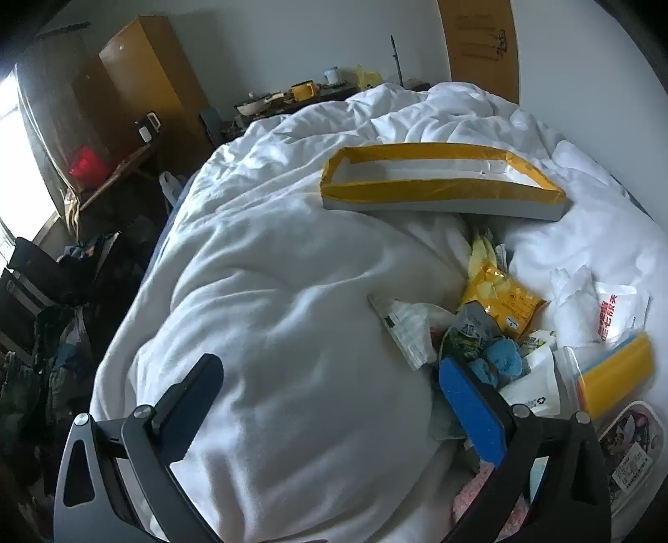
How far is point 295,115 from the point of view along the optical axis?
1.980 feet

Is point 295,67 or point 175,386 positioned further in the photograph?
point 295,67

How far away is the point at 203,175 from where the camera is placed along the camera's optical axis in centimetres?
68.3

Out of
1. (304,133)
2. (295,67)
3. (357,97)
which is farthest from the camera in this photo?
(295,67)

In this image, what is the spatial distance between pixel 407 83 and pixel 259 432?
2683 mm

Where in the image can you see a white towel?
(574, 300)

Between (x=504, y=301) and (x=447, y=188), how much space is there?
0.415ft

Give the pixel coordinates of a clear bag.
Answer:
(614, 376)

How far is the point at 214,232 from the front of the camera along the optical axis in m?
0.207

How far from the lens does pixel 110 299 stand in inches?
40.66

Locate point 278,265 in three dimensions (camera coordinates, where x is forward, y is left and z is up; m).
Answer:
(0.192, 0.041, 0.012)

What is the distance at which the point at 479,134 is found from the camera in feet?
1.317

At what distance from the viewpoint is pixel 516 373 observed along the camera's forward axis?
0.512ft

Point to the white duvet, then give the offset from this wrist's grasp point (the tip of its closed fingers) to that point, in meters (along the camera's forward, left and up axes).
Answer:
(259, 292), offset (0.037, 0.049, 0.027)

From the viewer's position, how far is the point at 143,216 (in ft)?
4.931

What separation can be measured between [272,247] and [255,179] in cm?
34.6

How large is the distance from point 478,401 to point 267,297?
136 millimetres

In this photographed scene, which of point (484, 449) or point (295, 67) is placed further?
point (295, 67)

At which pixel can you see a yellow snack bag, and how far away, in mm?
(503, 300), 202 mm

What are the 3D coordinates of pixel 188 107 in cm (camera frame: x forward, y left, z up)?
(144.1, 113.2, 136.0)

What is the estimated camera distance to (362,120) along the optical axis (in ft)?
1.973
